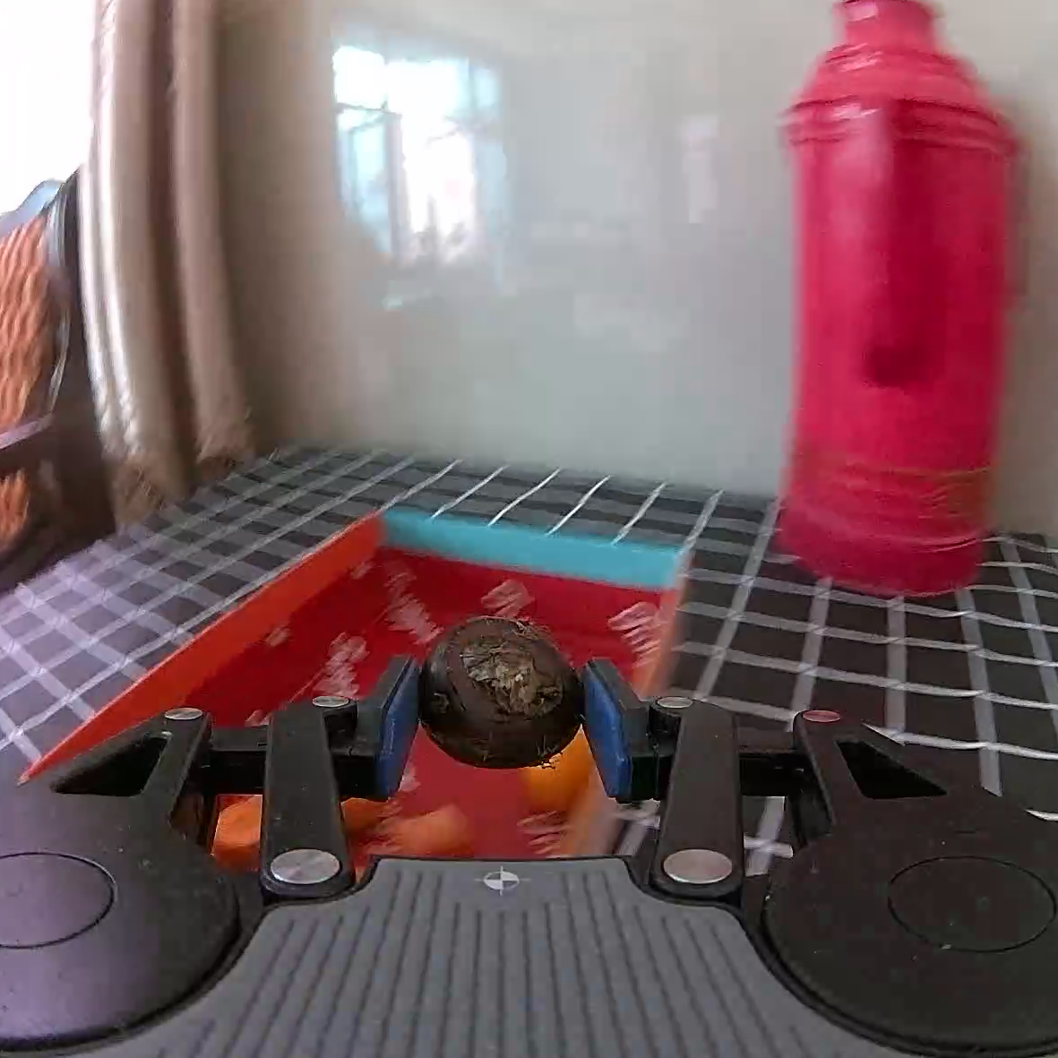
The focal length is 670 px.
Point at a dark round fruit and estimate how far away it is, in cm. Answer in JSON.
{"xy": [500, 700], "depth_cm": 11.6}
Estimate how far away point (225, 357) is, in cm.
65.7
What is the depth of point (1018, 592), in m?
0.317
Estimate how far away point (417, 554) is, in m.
0.349
